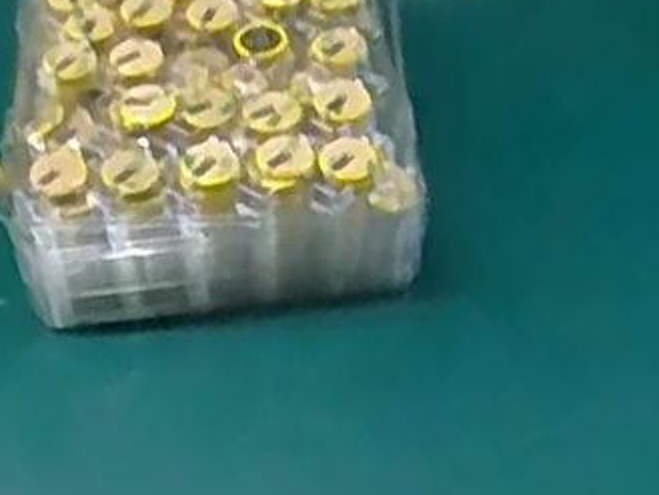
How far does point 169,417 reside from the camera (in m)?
0.405

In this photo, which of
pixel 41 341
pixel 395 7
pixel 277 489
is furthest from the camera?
pixel 395 7

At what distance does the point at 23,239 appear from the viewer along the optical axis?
0.414m

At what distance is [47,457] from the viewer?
40.2cm

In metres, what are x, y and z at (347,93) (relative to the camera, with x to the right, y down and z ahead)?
(0.006, -0.056, 0.434)

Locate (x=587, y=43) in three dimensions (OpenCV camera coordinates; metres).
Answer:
(0.109, -0.087, 0.516)

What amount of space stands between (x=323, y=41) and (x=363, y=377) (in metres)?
0.133

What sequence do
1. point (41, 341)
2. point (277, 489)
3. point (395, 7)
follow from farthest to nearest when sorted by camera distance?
point (395, 7), point (41, 341), point (277, 489)

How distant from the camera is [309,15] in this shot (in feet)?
1.535

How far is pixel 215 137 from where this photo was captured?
0.424 metres

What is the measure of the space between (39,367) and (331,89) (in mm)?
148

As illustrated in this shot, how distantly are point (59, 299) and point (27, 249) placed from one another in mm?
24

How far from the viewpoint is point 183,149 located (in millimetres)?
420

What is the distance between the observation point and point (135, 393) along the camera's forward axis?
0.413m

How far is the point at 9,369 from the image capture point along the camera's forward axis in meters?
0.427

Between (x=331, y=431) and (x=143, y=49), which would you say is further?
(x=143, y=49)

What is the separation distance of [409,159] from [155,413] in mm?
126

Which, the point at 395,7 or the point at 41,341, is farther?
the point at 395,7

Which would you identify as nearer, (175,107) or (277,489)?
(277,489)

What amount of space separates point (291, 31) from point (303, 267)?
0.320 ft

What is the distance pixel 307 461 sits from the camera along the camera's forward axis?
1.287 feet

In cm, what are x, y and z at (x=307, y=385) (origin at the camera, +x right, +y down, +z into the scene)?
(-0.8, 4.8, 40.9)
